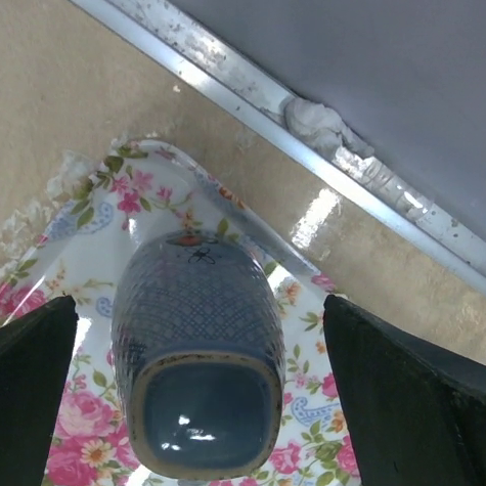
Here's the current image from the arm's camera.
### In this image, how far are the gripper's fingertips from the mug? Roughly is fine.
That's about 3 centimetres.

